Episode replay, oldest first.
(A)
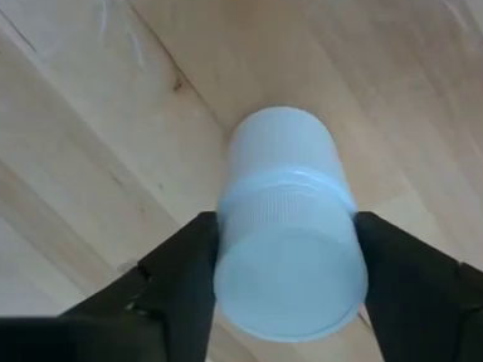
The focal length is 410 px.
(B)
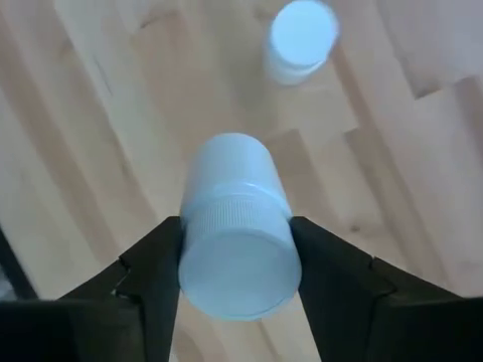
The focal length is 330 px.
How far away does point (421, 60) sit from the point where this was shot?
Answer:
~25.0 cm
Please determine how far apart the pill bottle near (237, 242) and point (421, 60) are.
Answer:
~23.4 cm
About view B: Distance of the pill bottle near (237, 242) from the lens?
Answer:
~8.7 cm
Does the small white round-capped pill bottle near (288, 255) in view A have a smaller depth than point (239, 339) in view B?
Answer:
yes
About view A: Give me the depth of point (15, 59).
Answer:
~15.3 cm
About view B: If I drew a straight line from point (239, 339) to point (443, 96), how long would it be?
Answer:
~25.4 cm
